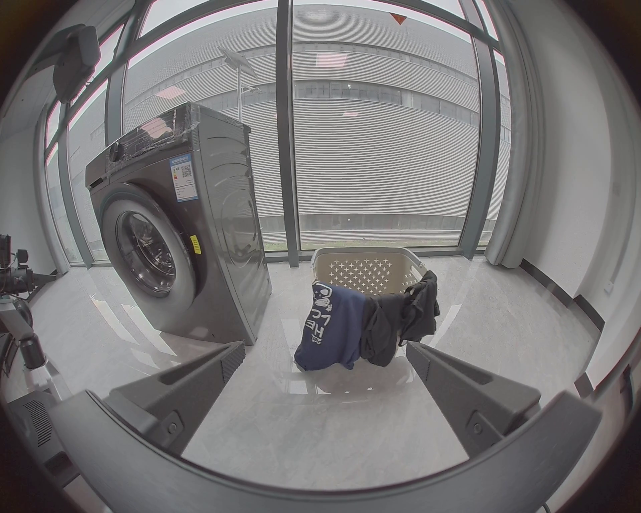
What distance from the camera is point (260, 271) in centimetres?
79.4

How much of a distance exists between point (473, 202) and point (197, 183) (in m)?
1.762

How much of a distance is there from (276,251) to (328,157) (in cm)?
76.3

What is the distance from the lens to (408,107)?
2.779 feet

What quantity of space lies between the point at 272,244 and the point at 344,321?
96.9 cm

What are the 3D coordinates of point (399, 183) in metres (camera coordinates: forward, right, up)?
(1.107, 0.547, 0.510)

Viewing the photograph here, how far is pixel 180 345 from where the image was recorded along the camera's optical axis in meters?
0.614

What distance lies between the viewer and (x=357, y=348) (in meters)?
0.476

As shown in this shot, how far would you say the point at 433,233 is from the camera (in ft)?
4.268

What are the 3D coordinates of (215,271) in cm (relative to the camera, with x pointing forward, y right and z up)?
(45.6, -30.5, -4.3)

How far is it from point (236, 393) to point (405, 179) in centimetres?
149.0

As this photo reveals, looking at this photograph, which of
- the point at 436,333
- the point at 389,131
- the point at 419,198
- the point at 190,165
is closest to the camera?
the point at 190,165

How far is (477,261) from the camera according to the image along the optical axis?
3.967 feet

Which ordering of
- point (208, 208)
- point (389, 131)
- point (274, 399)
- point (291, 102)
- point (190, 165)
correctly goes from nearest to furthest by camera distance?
point (190, 165) → point (208, 208) → point (274, 399) → point (291, 102) → point (389, 131)

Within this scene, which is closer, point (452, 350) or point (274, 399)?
point (274, 399)

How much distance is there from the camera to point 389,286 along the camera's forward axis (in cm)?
73.2

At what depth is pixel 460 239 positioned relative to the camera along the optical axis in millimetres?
1328

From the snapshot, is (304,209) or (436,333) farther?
(304,209)

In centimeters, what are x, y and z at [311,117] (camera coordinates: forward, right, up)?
(89.1, -6.0, 85.0)

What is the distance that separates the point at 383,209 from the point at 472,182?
2.777ft

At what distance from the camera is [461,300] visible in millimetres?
839

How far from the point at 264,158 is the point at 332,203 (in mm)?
535

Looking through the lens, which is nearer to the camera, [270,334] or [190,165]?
[190,165]
